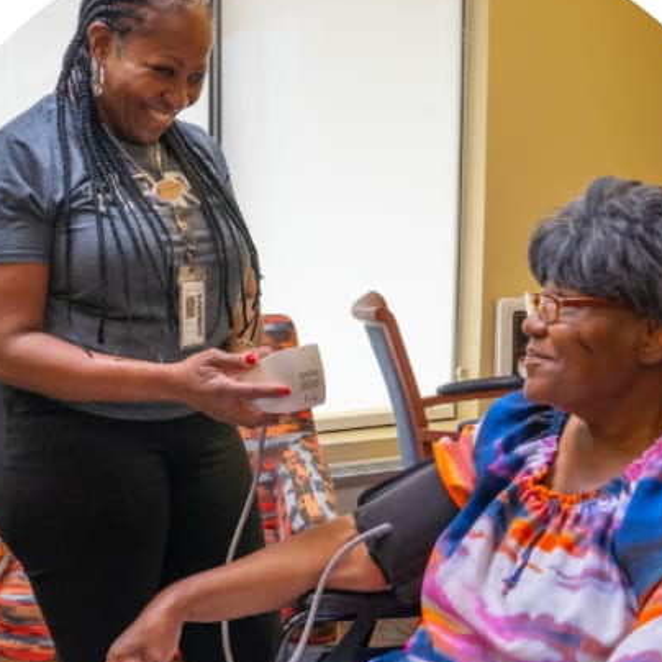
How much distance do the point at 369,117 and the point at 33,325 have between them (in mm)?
361

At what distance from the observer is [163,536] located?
1124mm

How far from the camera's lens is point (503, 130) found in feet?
3.86

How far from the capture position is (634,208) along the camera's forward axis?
3.36 feet

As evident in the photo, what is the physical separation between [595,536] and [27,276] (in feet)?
1.75

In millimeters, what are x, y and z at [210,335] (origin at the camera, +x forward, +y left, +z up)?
(1098, 106, -4)

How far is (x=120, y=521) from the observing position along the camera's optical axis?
1.12 meters

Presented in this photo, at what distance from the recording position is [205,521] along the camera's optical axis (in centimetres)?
113

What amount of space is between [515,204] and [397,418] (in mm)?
223

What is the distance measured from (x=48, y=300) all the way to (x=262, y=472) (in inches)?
9.7

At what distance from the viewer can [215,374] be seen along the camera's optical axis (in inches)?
43.3

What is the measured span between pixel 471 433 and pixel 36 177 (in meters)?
0.45

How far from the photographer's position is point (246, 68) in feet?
3.72

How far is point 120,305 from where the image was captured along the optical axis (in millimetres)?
1077

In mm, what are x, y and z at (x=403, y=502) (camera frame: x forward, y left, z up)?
(1137, -67, -158)

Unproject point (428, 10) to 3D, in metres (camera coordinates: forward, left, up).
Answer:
(1.16, -0.09, 0.30)

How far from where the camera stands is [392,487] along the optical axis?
1.15 metres

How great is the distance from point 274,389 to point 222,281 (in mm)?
107
